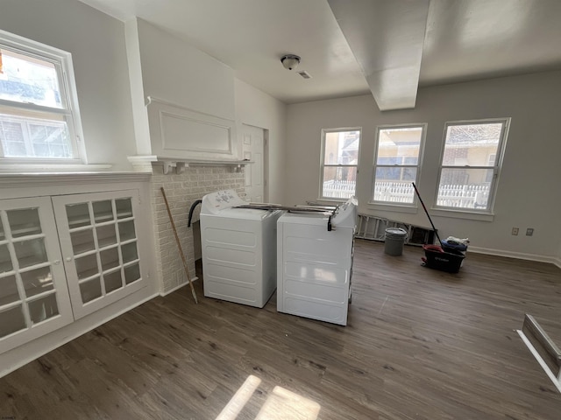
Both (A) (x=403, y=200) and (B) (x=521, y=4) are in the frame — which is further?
(A) (x=403, y=200)

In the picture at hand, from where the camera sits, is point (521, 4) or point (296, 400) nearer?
point (296, 400)

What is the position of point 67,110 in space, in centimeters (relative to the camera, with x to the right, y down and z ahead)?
(-189, -88, 199)

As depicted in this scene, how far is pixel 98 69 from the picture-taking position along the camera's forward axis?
2105mm

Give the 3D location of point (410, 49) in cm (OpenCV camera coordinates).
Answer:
(118, -145, 203)

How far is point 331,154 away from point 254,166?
174 centimetres

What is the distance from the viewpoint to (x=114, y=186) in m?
2.07

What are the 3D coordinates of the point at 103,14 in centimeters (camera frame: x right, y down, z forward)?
(-164, -181, 208)

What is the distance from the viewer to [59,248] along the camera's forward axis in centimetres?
175

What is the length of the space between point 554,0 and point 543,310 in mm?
2784

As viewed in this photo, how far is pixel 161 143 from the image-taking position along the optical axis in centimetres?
242

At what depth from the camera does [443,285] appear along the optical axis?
279cm

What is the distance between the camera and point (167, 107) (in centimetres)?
243

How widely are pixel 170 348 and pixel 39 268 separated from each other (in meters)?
1.15

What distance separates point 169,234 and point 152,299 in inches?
28.3

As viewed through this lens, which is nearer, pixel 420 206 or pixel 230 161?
pixel 230 161

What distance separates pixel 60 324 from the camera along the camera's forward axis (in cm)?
179

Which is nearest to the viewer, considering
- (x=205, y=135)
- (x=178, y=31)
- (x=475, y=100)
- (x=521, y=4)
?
(x=521, y=4)

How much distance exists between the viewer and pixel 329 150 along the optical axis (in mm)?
4906

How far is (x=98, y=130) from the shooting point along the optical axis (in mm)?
2150

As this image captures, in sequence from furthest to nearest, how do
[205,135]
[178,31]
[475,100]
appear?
[475,100] > [205,135] > [178,31]

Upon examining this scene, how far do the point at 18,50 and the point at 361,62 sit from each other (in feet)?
9.62

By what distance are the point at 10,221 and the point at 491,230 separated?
5.80 meters
